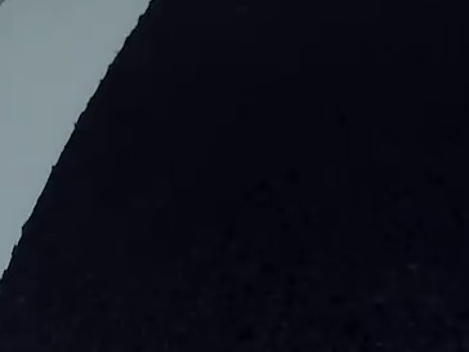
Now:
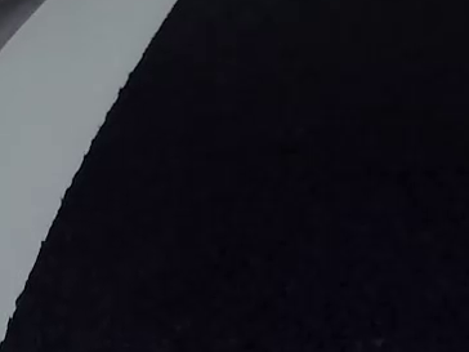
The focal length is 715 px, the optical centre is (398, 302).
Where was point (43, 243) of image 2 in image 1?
[53, 167]
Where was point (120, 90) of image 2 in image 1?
[139, 17]
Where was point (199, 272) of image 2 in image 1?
[218, 193]
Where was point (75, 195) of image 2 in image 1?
[88, 119]
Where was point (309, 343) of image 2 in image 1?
[337, 266]
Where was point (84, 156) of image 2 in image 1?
[99, 81]
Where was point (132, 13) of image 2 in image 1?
out of view
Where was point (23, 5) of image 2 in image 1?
out of view
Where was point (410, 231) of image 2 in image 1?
[446, 152]
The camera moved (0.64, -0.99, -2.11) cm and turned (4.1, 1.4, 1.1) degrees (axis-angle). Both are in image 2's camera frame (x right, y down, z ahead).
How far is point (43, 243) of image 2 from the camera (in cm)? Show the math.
Match in image 1: (53, 167)
Lens distortion: too large to triangulate
Depth ≈ 33.0 cm
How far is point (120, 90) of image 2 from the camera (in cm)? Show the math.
Match in image 1: (139, 17)
Lens distortion: too large to triangulate
Depth ≈ 43.6 cm
